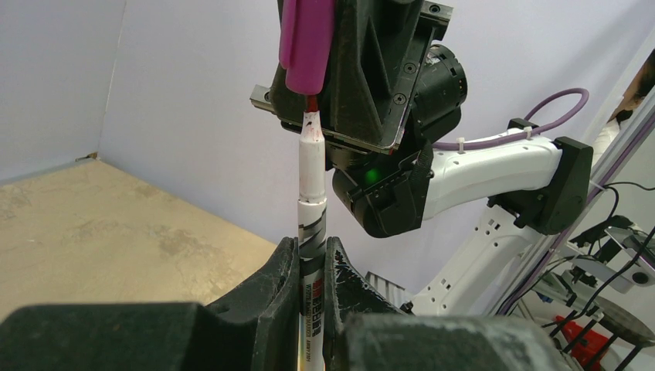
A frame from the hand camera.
Farther one, the spot at <522, 151> or the spot at <89, 49>?
A. the spot at <89, 49> B. the spot at <522, 151>
Answer:
A
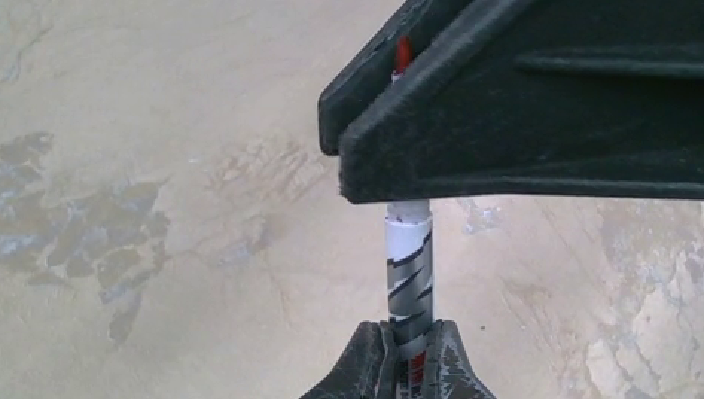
Farther one, the spot at <149, 256> or the spot at <113, 93>?
A. the spot at <113, 93> B. the spot at <149, 256>
Answer:
A
